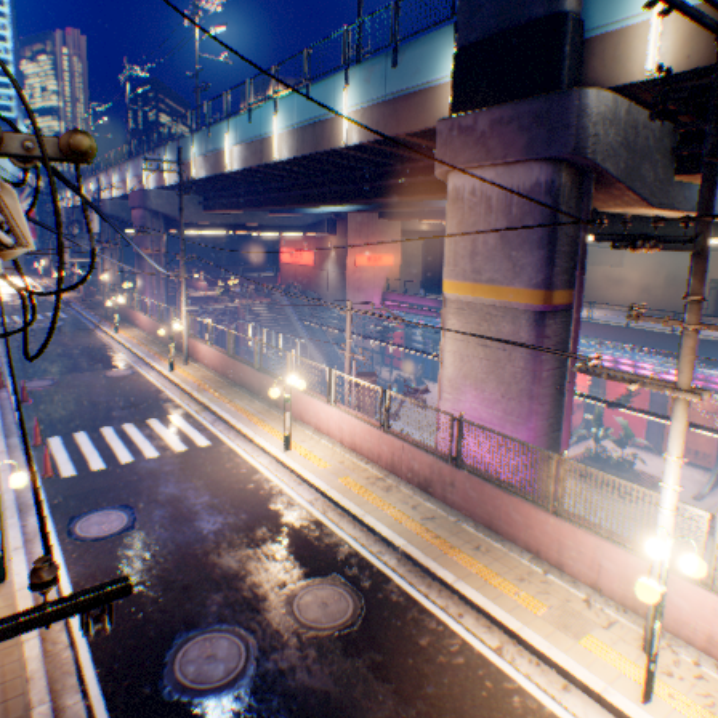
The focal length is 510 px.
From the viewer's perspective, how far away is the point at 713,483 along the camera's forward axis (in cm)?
2721

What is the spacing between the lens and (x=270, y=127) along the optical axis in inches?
839

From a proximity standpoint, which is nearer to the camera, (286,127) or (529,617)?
(529,617)

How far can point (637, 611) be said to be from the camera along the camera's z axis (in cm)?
911

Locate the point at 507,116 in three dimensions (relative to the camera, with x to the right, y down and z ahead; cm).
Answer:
(335, -554, 1134)

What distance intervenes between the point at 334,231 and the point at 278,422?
3214 centimetres

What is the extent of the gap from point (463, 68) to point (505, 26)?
1.29 metres

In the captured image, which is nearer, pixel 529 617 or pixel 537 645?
pixel 537 645

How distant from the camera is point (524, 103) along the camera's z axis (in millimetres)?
10953

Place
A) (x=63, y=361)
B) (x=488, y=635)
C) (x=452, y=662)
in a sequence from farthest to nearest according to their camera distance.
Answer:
1. (x=63, y=361)
2. (x=488, y=635)
3. (x=452, y=662)

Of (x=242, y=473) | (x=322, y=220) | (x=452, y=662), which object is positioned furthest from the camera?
(x=322, y=220)

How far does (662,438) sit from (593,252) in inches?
1129

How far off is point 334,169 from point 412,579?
17.7m

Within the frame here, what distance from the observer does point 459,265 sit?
13153 millimetres

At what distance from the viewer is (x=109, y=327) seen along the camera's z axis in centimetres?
3307

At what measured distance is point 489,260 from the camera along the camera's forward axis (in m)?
12.4

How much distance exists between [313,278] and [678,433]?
1766 inches

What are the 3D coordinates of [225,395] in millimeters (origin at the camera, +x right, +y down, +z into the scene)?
(-5258, 1336, 20029)

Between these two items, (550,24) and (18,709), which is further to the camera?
(550,24)

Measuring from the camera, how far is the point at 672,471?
7.64 m

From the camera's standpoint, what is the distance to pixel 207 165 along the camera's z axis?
2724 cm

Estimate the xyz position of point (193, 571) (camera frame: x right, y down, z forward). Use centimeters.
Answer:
(-321, 403, 1011)

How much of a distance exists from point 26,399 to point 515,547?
17.9 metres
